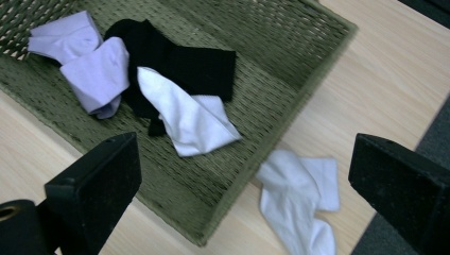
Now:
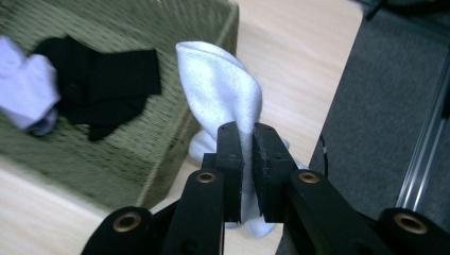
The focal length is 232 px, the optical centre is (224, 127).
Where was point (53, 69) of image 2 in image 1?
[128, 55]
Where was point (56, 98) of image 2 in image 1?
[126, 85]
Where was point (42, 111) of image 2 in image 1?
[112, 97]
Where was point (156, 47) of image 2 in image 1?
[233, 48]
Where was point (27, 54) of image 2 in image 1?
[101, 33]
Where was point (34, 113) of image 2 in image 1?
[103, 97]
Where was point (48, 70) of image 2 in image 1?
[124, 56]
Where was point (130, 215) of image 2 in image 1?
on the gripper
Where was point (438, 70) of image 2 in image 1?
out of view
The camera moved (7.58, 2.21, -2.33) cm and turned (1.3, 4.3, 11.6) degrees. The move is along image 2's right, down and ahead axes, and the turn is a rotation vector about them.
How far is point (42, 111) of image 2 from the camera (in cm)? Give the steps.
In image 1: (112, 97)
Lens distortion: small
Corrected for the turn = (112, 97) rotated by (-1.3, -4.3, -11.6) degrees = (87, 127)
Shift in x = 87 − 42 = 45 px
Pixels from centre = 87 − 224 = -137 px
Depth = (focal length × move right − pixels from centre × move ahead) ÷ shift = (232 × 7.58 − (-137) × (-2.33)) ÷ 45 = (1758.56 − 319.21) ÷ 45 = 1439.35 ÷ 45 = 32.0 cm
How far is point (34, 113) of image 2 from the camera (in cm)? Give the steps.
In image 1: (103, 97)
Lens distortion: small
Corrected for the turn = (103, 97) rotated by (-1.3, -4.3, -11.6) degrees = (77, 129)
Shift in x = 77 − 34 = 43 px
Pixels from centre = 77 − 224 = -147 px
Depth = (focal length × move right − pixels from centre × move ahead) ÷ shift = (232 × 7.58 − (-147) × (-2.33)) ÷ 43 = (1758.56 − 342.51) ÷ 43 = 1416.05 ÷ 43 = 32.9 cm
